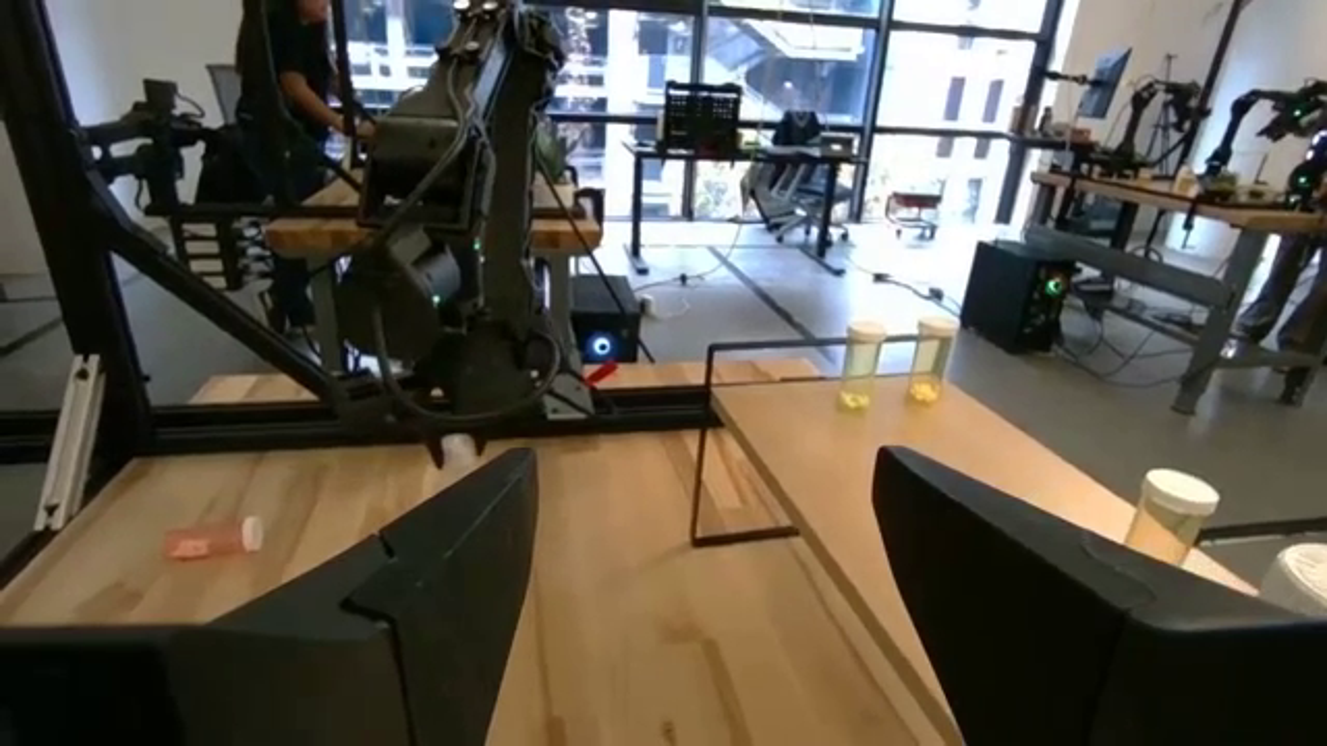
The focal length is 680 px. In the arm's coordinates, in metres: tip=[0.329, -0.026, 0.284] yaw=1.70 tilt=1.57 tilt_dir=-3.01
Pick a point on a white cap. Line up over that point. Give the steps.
White cap: at (1176, 490)
Spot straight below the gripper: below the picture
Gap right in the picture ≈ 0.214 m
Gap up in the picture ≈ 0.152 m
Picture right, in the arm's axes = (cos(yaw), sin(yaw)) = (cos(1.70), sin(1.70)) = (-0.129, 0.992)
Picture up, in the arm's axes = (-sin(yaw), cos(yaw)) = (-0.992, -0.129)
Move = gap right · picture right + gap up · picture up = 0.214 · (-0.129, 0.992) + 0.152 · (-0.992, -0.129) = (-0.178, 0.193) m
New position = tip + move = (0.329, -0.026) + (-0.178, 0.193) = (0.151, 0.167) m
Distance to move = √((-0.178)² + 0.193²) = 0.263 m
Lined up already (within 0.02 m)? 0.263 ≥ 0.02, so no
